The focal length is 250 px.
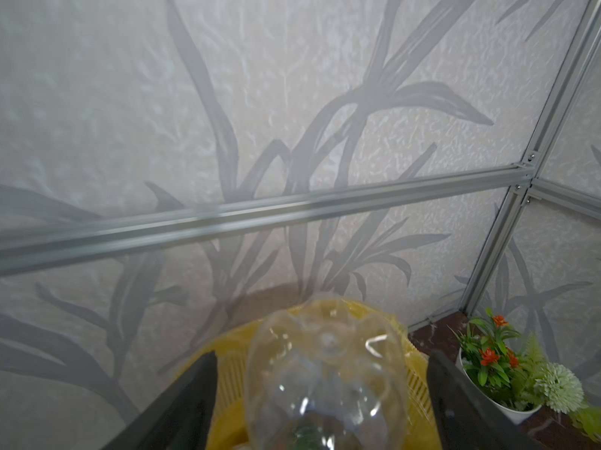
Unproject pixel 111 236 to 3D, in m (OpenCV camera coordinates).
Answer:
(-0.194, 0.011, 0.279)

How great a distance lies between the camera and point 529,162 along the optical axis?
0.490m

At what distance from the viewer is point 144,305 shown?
361 millimetres

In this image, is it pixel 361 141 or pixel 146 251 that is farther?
pixel 361 141

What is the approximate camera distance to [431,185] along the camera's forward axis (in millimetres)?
408

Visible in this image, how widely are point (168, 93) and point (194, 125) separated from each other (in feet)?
0.111

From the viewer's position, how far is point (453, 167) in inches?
17.84

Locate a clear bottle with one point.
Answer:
[325,389]

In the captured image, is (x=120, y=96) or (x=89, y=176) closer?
(x=120, y=96)

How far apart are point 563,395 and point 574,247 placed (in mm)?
277

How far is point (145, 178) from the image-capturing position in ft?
0.956

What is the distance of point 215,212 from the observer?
0.309m

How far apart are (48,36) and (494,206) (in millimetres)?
748

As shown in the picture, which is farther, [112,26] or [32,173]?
[32,173]

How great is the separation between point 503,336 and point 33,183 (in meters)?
0.647

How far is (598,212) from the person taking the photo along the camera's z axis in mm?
407

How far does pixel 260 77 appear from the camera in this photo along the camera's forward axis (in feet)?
0.924

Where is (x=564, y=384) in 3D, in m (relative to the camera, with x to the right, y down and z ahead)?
(0.403, 0.227, 0.353)
